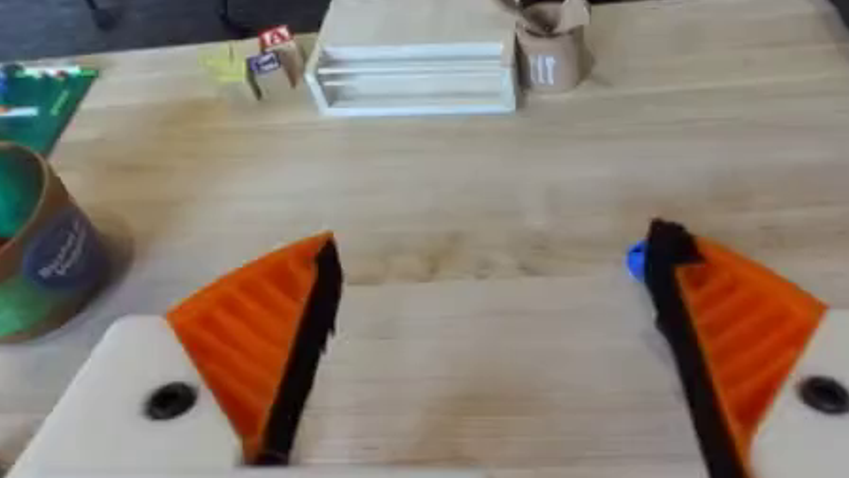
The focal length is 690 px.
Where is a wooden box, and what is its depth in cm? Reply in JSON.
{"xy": [414, 54], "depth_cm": 63.0}
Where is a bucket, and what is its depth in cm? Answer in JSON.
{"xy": [35, 260], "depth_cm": 50.1}
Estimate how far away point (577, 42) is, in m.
0.61
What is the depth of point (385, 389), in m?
0.48
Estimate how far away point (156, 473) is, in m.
0.14
